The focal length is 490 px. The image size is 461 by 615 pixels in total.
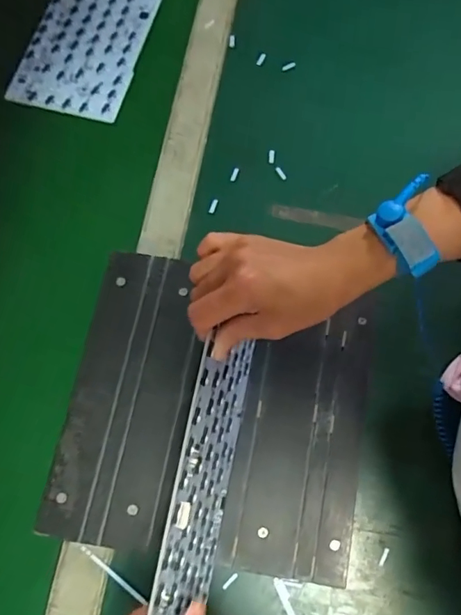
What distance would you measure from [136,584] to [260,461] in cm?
13.5

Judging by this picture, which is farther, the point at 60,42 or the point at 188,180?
the point at 60,42

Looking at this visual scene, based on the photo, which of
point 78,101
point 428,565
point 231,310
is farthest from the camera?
point 78,101

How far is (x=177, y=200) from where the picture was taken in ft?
1.618

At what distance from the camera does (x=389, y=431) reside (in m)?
0.409

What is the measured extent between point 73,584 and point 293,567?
175 millimetres

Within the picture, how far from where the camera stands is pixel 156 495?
40.5cm

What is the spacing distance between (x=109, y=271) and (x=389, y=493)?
0.314 m

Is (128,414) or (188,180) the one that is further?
(188,180)

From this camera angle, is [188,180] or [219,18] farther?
[219,18]

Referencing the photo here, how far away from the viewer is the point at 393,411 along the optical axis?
41.3 centimetres

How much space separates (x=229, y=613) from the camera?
37.8cm

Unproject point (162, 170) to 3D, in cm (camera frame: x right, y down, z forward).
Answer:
(-6.7, -13.7, 52.1)

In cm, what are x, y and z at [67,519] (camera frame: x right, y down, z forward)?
(-12.7, 17.0, 39.6)

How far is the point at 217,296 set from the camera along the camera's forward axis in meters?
0.291

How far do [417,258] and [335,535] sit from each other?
0.235 meters

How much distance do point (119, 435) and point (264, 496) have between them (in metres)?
0.132

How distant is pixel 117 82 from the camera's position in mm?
569

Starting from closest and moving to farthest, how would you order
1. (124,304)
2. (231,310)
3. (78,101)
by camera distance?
(231,310) → (124,304) → (78,101)

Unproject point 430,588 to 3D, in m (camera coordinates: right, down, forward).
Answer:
(0.161, 0.226, 0.369)

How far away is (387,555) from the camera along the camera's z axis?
1.245 feet

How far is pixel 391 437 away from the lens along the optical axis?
0.408 metres

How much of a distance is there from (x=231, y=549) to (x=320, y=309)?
0.211 metres
